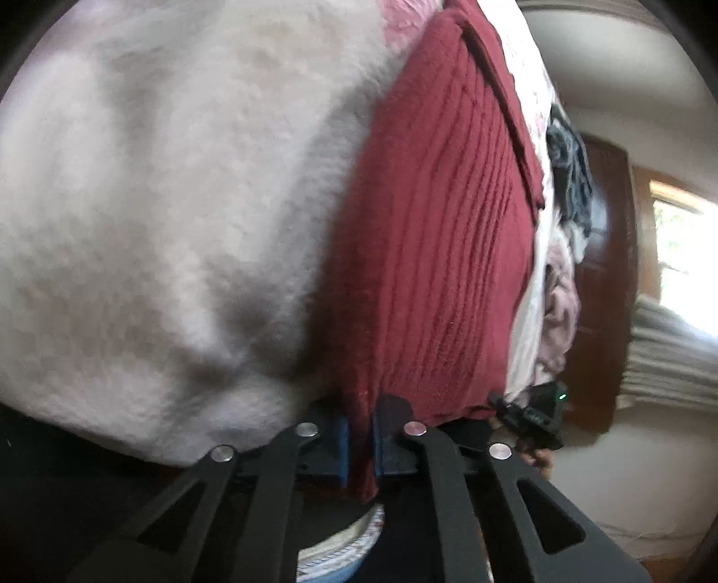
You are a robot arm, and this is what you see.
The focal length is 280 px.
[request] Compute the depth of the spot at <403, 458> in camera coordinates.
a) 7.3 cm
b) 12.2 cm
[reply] a) 7.3 cm
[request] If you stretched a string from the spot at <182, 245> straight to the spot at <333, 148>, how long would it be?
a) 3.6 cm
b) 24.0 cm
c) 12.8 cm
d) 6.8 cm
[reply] d) 6.8 cm
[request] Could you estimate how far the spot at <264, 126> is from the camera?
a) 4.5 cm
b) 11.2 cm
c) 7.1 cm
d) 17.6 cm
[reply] c) 7.1 cm
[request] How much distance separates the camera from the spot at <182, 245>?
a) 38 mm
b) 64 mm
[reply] b) 64 mm
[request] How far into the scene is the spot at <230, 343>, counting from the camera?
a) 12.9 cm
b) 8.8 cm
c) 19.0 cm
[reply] b) 8.8 cm
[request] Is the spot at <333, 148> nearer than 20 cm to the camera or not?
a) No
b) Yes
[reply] b) Yes
